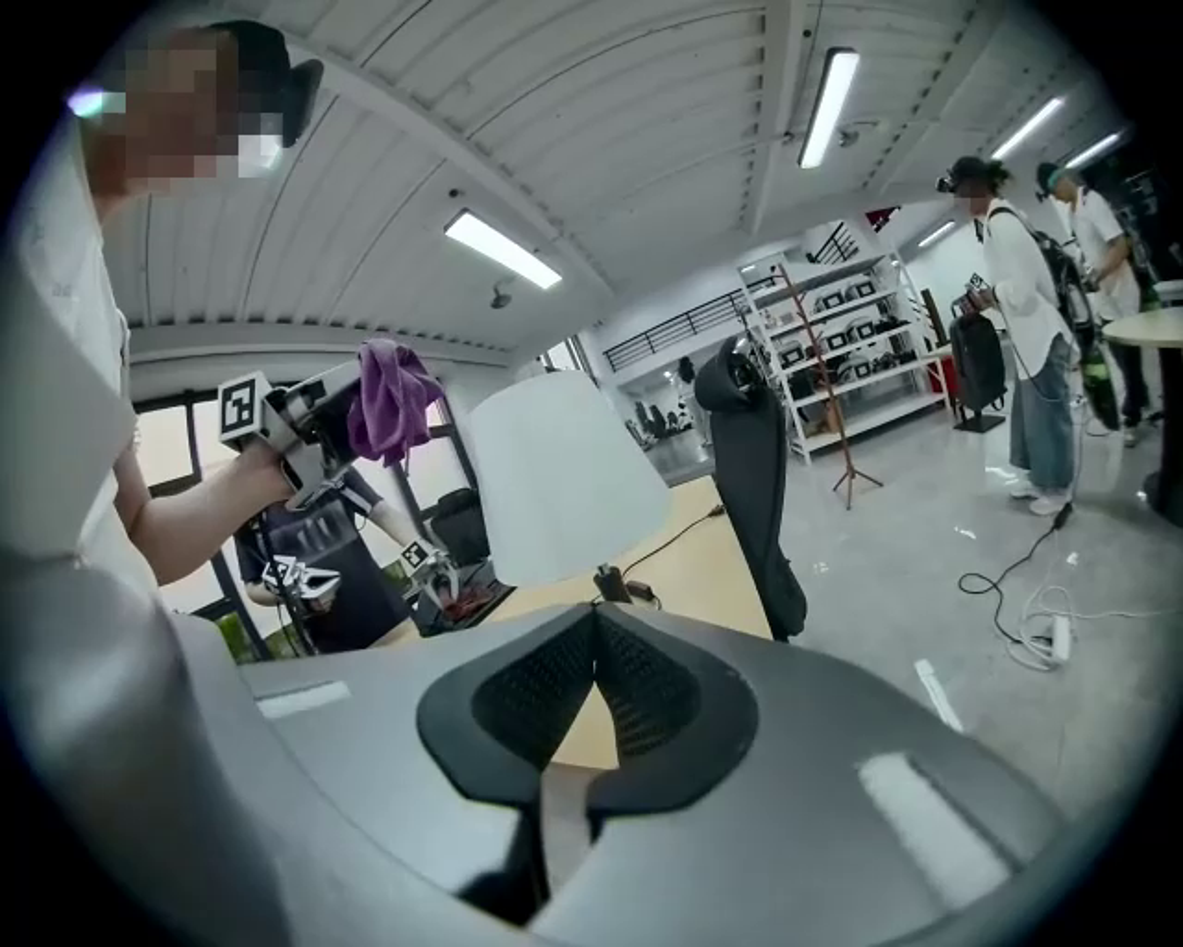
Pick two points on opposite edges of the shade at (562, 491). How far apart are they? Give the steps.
Actual size ≈ 16.7 cm
Opposite edges: (510, 387), (598, 563)
Size in pixels = √((598 − 510)² + (563 − 387)²) = 197 px
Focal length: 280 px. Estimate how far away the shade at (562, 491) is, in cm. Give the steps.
Distance = focal length × actual size ÷ size in pixels = 280 × 16.7 ÷ 197 = 23.7 cm
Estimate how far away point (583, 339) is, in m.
5.088
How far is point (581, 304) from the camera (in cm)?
354.1
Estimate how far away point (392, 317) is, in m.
2.145
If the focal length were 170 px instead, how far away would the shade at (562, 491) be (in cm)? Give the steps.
Distance = focal length × actual size ÷ size in pixels = 170 × 16.7 ÷ 197 = 14.4 cm
